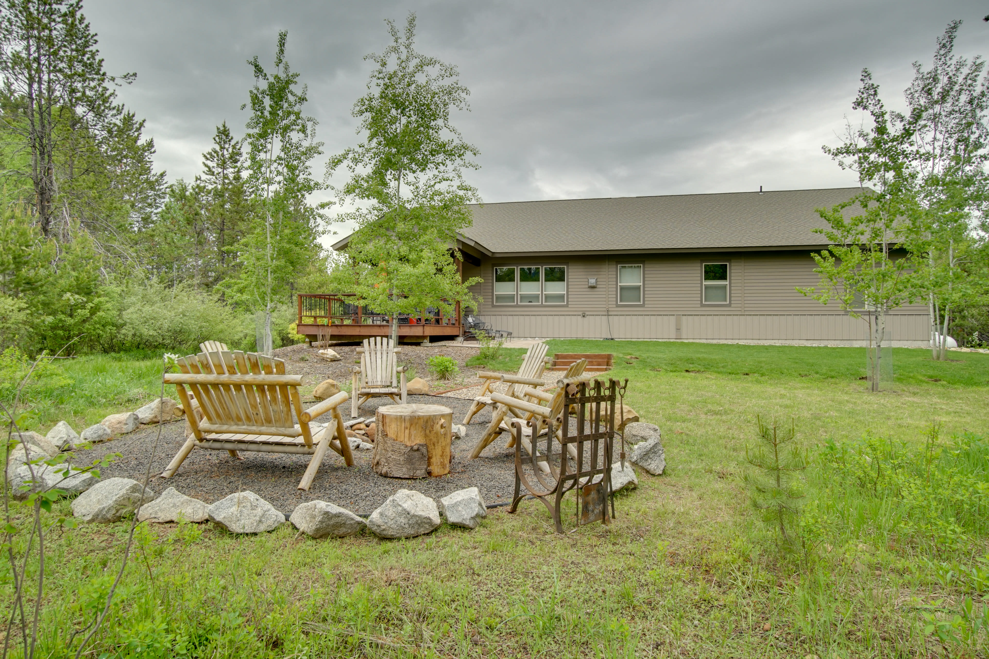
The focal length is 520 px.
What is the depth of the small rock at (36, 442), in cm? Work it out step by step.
Edge pixels: (13, 433), (59, 453)
Real span ≈ 39.7 cm
Span in pixels = √((59 - 13)² + (453 - 433)²) = 50 px
Distance from the camera = focal length × real span / span in pixels = 520 × 39.7 / 50 = 412.9 cm
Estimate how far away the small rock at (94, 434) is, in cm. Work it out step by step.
Edge pixels: (82, 438), (110, 429)
Real span ≈ 27.3 cm
Span in pixels = √((110 - 82)² + (438 - 429)²) = 29 px
Distance from the camera = focal length × real span / span in pixels = 520 × 27.3 / 29 = 489.5 cm
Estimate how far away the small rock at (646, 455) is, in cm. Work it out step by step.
Edge pixels: (654, 436), (654, 475)
Real span ≈ 30.6 cm
Span in pixels = 475 - 436 = 39 px
Distance from the camera = focal length × real span / span in pixels = 520 × 30.6 / 39 = 408.0 cm
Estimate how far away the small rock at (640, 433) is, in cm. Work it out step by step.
Edge pixels: (624, 437), (659, 428)
Real span ≈ 31.4 cm
Span in pixels = √((659 - 624)² + (437 - 428)²) = 36 px
Distance from the camera = focal length × real span / span in pixels = 520 × 31.4 / 36 = 453.6 cm
